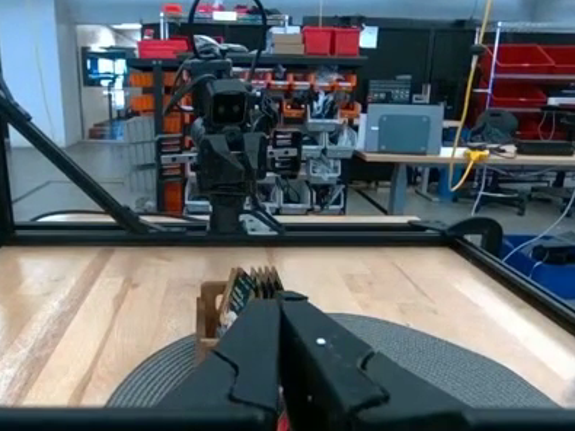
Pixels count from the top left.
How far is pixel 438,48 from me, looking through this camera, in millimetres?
Looks like 2965 millimetres.
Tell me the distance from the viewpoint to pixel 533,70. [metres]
Approximately 3.388 metres.
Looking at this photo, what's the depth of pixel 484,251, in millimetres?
714 millimetres.
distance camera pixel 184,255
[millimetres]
688 millimetres, roughly.
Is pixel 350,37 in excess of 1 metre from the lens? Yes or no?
Yes
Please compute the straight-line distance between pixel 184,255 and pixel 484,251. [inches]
Looks like 17.0 inches.
